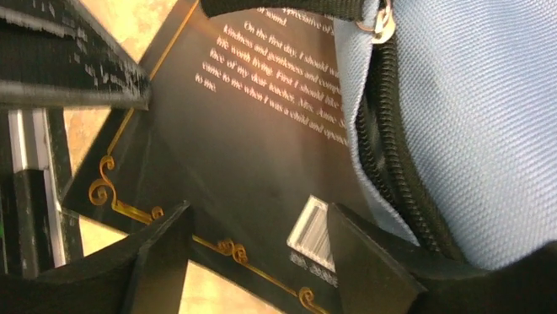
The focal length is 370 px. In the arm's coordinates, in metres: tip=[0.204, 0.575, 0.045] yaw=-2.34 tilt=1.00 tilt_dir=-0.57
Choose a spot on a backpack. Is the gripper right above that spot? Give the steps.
Backpack: at (510, 77)
Spot straight below the gripper: (272, 206)
Offset right in the picture: about 0.086 m
Offset up in the picture: about 0.036 m
Picture right, in the arm's axes = (cos(yaw), sin(yaw)) = (cos(-2.34), sin(-2.34)) = (-0.696, -0.718)
Picture up, in the arm's axes = (-sin(yaw), cos(yaw)) = (0.718, -0.696)
Move = offset right * picture right + offset up * picture up = 0.086 * (-0.696, -0.718) + 0.036 * (0.718, -0.696) = (-0.034, -0.087) m
Goal = tip + move = (0.204, 0.575) + (-0.034, -0.087) = (0.170, 0.488) m
Length of the move = sqrt((-0.034)^2 + (-0.087)^2) = 0.093 m
Lined up (within 0.02 m)? 0.093 >= 0.02, so no
